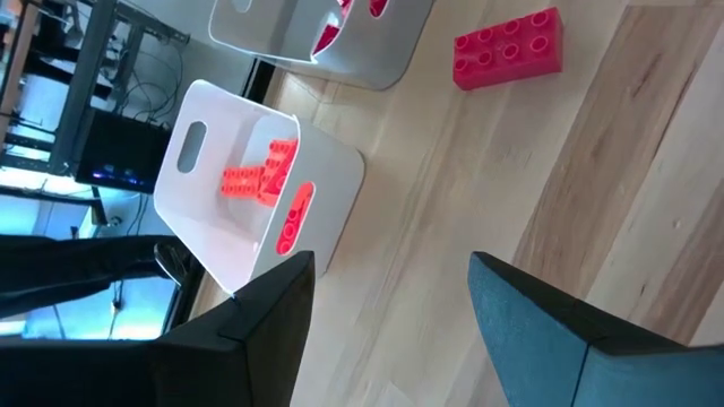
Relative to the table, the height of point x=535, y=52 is 0.021 m.
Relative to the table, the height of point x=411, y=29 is 0.016 m.
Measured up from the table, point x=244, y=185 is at 0.031 m.
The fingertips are 0.137 m off the table.
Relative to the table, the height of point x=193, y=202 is 0.048 m.
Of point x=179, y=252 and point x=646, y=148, point x=179, y=252 is higher.
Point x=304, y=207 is 0.053 m above the table.
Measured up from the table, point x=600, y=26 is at 0.000 m.
